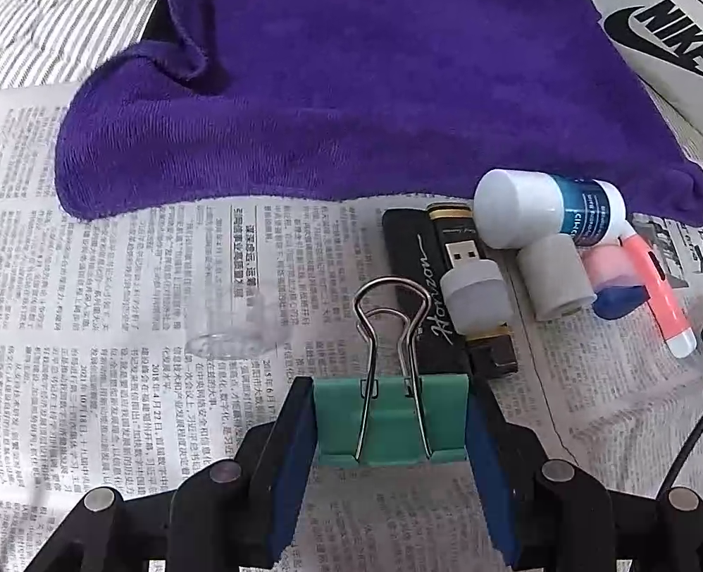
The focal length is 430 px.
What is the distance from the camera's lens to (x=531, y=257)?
177mm

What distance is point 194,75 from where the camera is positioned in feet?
0.54

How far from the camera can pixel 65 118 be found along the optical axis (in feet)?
0.44

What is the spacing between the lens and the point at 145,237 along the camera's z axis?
0.16 m

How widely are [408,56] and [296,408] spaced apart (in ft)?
0.71

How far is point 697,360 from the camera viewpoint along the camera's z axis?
199mm

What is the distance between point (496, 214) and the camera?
178mm

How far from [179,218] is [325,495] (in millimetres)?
117

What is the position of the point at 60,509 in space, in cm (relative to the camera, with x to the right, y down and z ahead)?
(-10.0, 7.5, 10.7)

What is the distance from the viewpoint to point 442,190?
193mm

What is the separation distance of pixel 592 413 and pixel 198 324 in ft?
0.56

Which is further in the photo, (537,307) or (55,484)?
(537,307)

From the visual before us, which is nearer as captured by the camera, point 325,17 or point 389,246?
point 389,246

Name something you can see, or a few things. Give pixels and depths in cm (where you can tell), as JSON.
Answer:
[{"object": "newspaper", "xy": [114, 319], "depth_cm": 14.1}, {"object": "small white cylinder", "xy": [554, 269], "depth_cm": 17.0}, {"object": "black lighter", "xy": [432, 283]}, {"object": "white USB stick", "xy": [470, 283], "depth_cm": 14.8}, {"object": "purple towel", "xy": [362, 70], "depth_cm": 21.4}, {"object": "green binder clip", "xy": [389, 420], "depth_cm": 11.1}]

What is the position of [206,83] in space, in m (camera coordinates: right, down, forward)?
(-0.070, -0.094, 0.179)

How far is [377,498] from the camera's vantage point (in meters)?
0.14

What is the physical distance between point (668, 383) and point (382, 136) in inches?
7.76

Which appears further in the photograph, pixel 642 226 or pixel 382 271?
pixel 642 226
